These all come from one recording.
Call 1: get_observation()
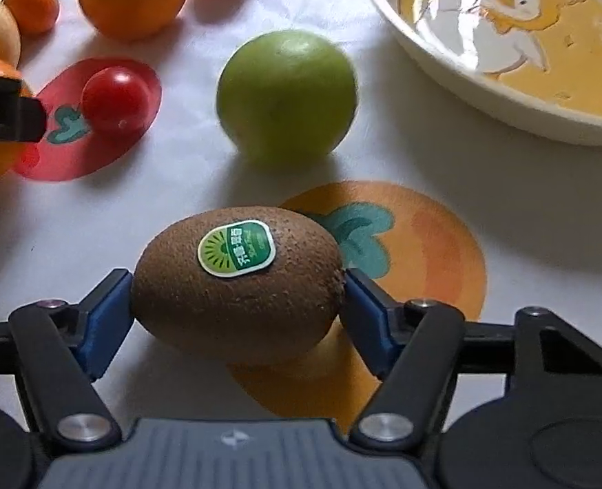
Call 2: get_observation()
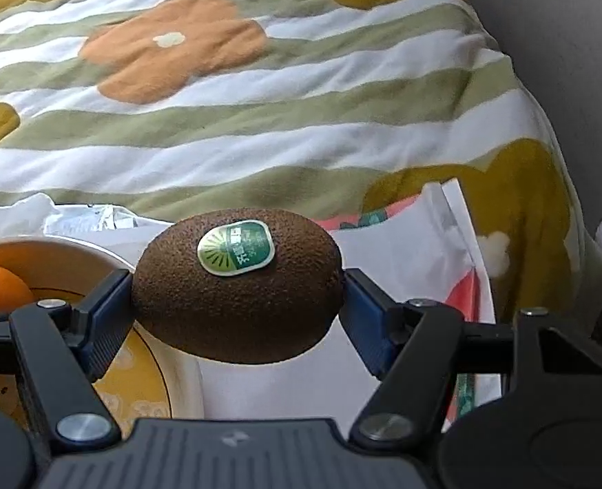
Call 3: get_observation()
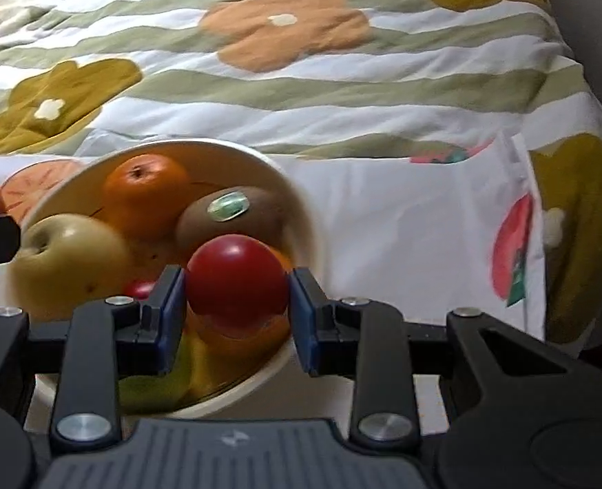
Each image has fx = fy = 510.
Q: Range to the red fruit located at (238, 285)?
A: about 0.131 meters
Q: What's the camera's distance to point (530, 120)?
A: about 0.616 meters
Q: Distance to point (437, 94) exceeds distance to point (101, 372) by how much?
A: about 0.590 meters
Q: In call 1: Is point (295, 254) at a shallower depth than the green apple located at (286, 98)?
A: yes
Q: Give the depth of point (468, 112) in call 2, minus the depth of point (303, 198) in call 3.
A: 0.270 meters
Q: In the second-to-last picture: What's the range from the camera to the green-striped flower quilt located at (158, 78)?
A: about 0.660 meters
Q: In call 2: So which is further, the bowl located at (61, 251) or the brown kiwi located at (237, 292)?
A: the bowl
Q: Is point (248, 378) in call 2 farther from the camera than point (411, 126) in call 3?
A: no
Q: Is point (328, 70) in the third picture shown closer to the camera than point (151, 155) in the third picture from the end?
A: no
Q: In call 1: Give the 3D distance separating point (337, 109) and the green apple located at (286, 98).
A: about 0.019 meters
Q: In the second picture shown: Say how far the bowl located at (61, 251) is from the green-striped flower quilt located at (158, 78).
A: about 0.481 meters
